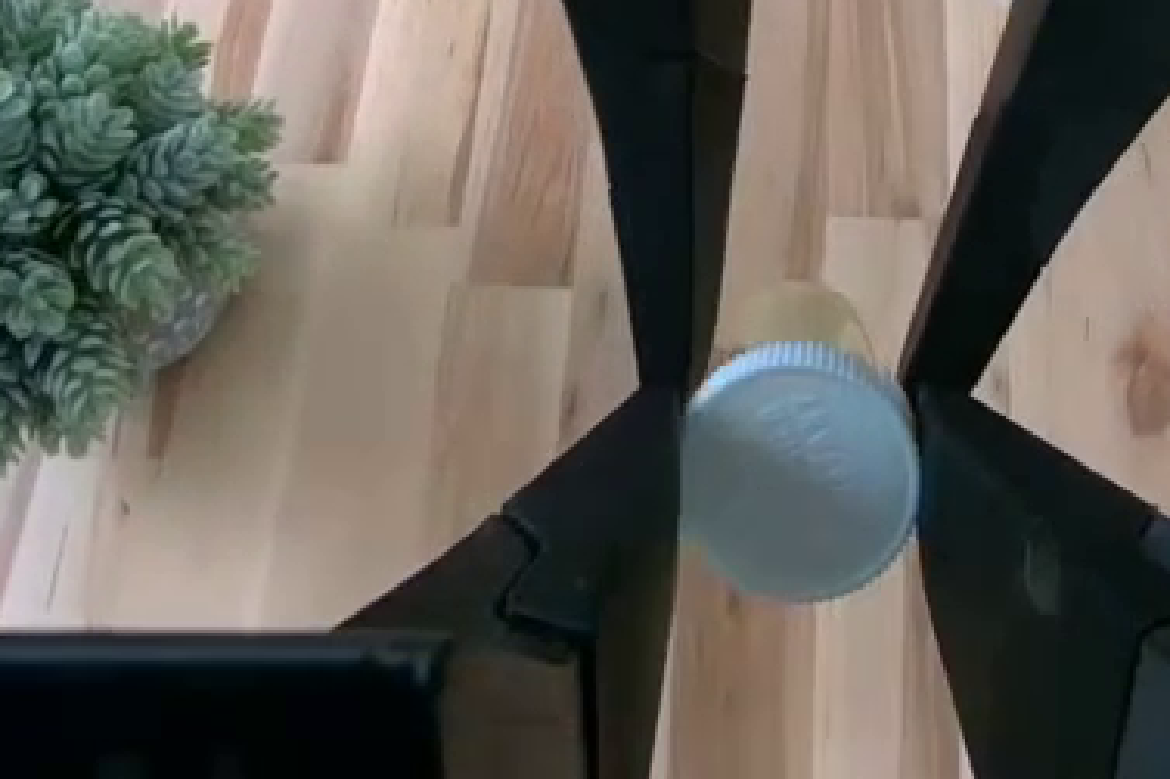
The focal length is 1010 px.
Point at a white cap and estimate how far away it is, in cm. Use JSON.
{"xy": [802, 467], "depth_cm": 10.1}
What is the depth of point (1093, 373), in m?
0.33
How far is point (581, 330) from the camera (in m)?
0.34
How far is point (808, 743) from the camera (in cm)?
30.2
